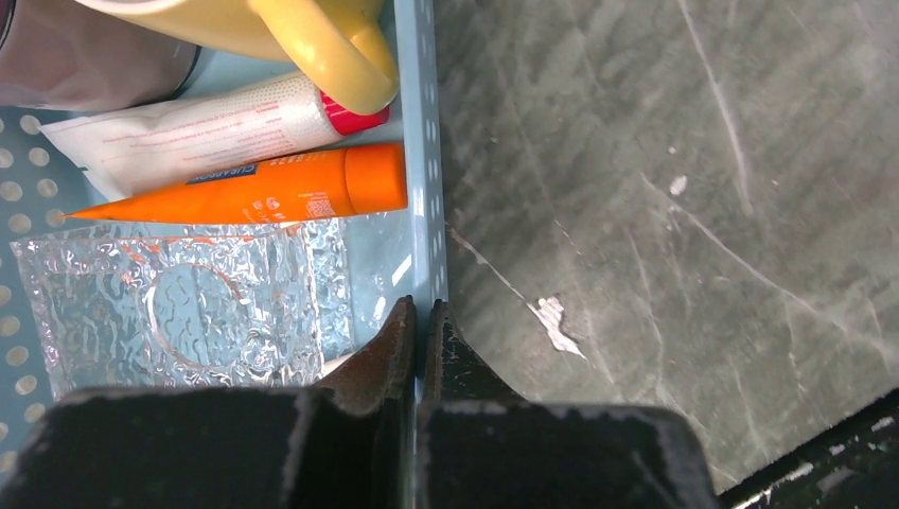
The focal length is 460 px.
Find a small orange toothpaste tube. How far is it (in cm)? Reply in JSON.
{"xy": [338, 182], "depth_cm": 18.2}
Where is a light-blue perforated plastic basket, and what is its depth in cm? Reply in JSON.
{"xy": [45, 188], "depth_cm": 20.9}
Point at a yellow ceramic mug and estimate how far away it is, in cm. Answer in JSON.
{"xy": [322, 34], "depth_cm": 10.9}
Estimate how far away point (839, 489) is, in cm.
21.7
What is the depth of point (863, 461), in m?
0.212
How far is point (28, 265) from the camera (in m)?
0.207
